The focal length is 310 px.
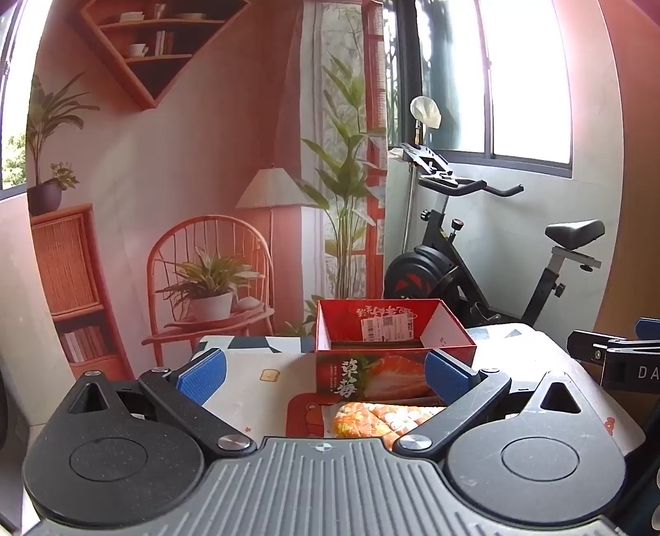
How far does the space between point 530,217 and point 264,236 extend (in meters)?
1.149

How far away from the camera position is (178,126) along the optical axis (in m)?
0.716

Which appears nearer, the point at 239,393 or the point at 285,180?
the point at 239,393

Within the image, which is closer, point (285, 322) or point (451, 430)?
point (451, 430)

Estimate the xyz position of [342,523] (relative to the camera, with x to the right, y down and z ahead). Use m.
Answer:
(0.003, 0.040, 0.038)

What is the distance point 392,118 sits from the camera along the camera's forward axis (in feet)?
5.711

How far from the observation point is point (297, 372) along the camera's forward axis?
674 millimetres

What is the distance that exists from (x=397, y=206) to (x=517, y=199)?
68.6 cm

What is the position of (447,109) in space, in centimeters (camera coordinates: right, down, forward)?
(74.8, -102.8, 156.1)

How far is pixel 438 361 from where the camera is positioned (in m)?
0.122

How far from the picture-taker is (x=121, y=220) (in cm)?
70.4

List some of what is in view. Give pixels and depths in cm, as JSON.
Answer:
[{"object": "counter", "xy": [256, 371], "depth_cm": 67.4}, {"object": "red strawberry box", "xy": [392, 351], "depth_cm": 52.7}, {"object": "soft orange floral cloth", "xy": [382, 421], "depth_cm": 42.1}]

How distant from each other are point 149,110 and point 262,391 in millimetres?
779

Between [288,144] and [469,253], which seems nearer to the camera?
[288,144]

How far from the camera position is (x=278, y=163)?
918 millimetres

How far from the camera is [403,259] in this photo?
1.514 metres

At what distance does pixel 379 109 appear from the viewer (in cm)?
105.7

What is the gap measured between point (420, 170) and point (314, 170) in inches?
20.46
